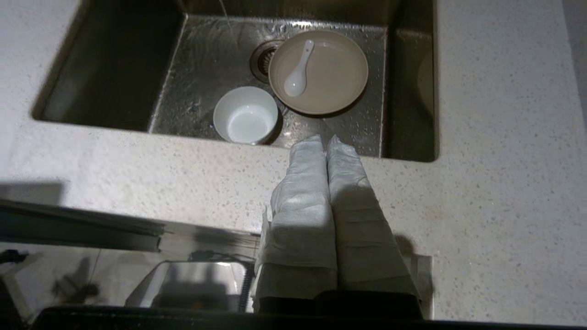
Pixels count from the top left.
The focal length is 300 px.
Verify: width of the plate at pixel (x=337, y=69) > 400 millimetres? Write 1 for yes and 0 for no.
0
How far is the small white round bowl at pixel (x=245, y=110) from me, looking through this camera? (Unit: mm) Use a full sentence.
The estimated depth of the small white round bowl at pixel (x=245, y=110) from the camera is 605 millimetres.
